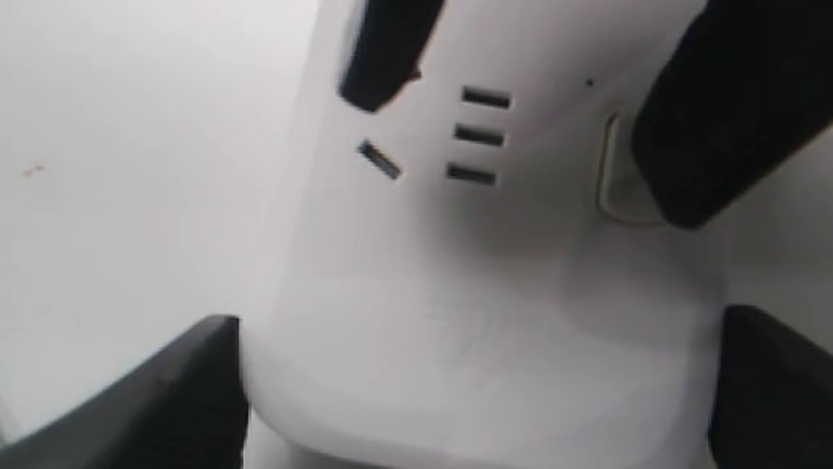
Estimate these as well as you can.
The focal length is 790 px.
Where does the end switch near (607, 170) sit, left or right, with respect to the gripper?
My answer: right.
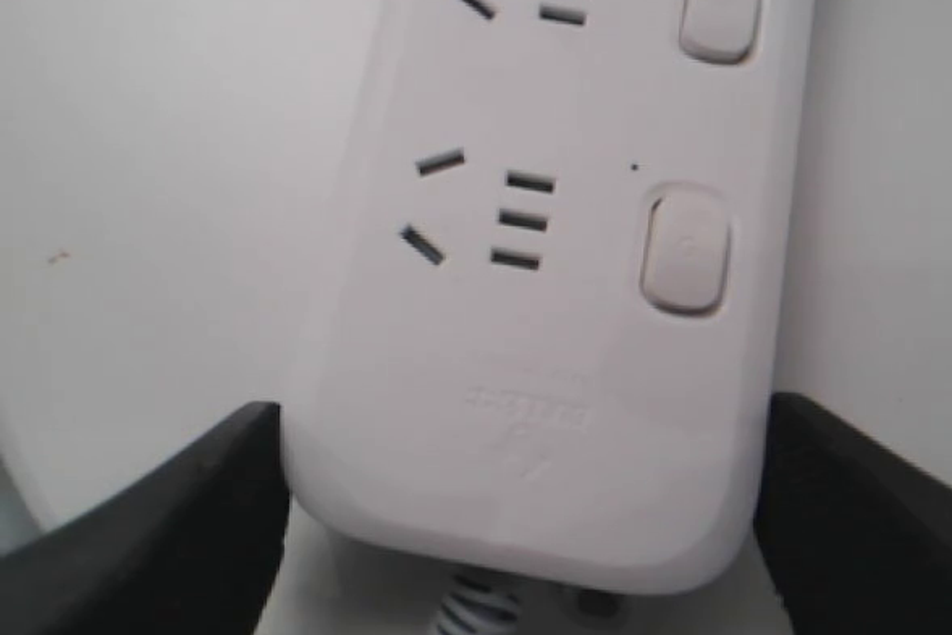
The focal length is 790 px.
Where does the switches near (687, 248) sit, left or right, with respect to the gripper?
My answer: right.
